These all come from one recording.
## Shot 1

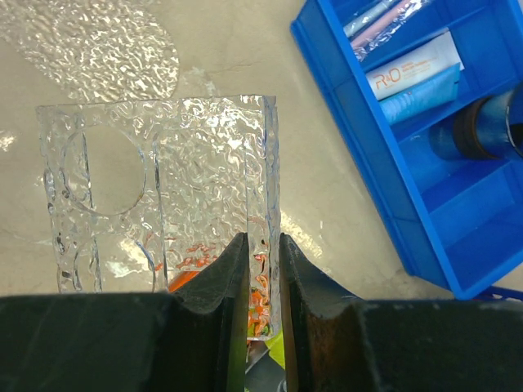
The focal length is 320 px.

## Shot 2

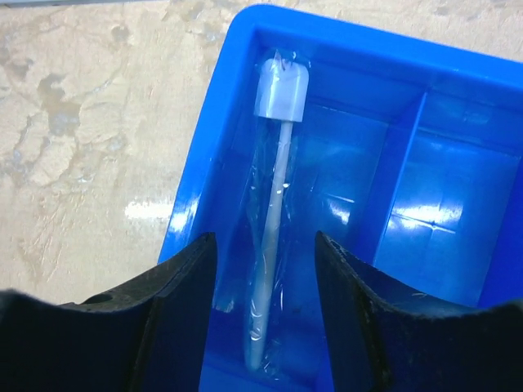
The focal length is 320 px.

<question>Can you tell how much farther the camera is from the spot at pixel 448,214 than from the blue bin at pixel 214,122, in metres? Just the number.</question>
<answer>0.065</answer>
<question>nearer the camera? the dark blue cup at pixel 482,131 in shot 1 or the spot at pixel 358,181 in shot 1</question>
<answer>dark blue cup at pixel 482,131 in shot 1</answer>
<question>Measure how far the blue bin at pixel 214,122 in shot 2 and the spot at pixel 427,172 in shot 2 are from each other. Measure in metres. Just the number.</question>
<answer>0.141</answer>
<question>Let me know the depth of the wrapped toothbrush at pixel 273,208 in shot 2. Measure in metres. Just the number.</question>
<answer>0.161</answer>
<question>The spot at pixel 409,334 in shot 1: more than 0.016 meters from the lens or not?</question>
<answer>yes</answer>
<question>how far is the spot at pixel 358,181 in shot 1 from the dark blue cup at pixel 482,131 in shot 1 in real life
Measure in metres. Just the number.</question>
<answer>0.134</answer>
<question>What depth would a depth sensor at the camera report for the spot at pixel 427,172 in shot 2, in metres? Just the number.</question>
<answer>0.203</answer>
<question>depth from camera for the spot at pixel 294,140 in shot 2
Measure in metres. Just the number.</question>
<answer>0.211</answer>
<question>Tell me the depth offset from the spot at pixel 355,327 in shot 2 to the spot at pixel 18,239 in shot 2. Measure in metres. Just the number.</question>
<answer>0.155</answer>
